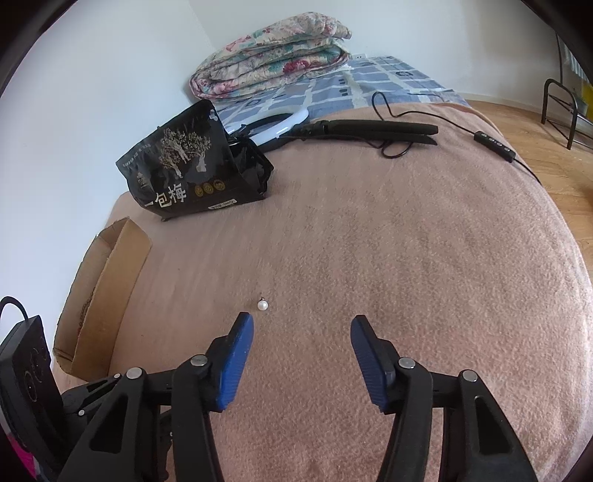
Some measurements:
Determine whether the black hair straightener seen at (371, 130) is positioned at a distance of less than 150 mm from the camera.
No
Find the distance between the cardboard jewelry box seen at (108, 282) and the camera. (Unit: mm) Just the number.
230
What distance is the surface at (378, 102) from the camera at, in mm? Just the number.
385
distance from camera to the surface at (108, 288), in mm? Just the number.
230
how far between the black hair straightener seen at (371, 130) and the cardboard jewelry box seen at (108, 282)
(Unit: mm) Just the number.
418
